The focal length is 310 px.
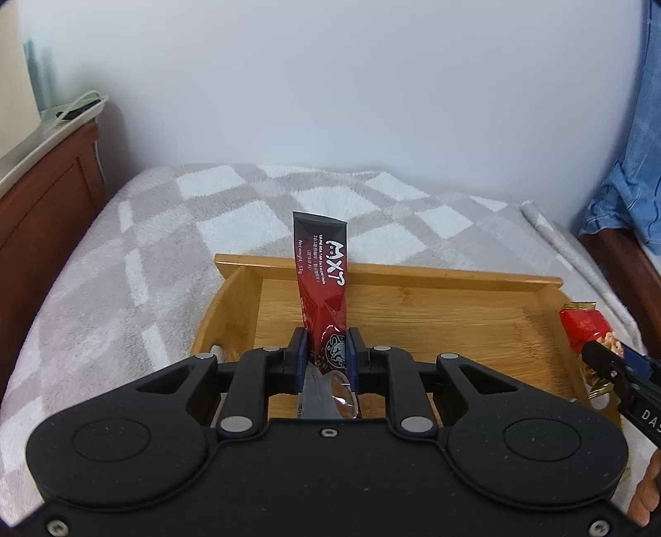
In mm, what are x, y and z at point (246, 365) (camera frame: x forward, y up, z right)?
(89, -32, -25)

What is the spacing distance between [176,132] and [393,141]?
352 millimetres

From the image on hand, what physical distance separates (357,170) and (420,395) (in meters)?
0.460

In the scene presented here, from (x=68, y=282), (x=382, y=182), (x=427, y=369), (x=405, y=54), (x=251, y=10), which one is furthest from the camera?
(x=382, y=182)

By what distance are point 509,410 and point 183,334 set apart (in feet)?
0.769

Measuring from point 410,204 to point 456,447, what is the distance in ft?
1.283

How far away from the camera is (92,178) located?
0.359 m

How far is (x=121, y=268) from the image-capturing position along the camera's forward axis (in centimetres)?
27.3

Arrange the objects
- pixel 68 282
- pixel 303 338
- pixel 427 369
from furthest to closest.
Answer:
1. pixel 68 282
2. pixel 303 338
3. pixel 427 369

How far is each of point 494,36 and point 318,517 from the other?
1.698 ft

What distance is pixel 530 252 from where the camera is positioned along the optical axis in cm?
37.6

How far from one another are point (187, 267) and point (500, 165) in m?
0.514

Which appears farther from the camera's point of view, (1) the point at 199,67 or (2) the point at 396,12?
(1) the point at 199,67

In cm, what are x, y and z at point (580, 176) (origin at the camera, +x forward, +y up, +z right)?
(46.1, 17.4, 52.4)

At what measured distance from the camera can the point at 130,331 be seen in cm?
22.3

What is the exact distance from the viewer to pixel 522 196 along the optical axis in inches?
20.15

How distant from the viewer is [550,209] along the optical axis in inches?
20.85

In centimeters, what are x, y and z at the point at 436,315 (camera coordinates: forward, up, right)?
(25.9, -4.8, 9.6)

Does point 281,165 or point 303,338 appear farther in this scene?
point 281,165

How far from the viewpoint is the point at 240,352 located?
0.209 m

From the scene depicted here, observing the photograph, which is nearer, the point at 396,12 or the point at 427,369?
the point at 427,369

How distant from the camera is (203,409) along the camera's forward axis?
7.6 cm

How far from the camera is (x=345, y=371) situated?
0.458ft
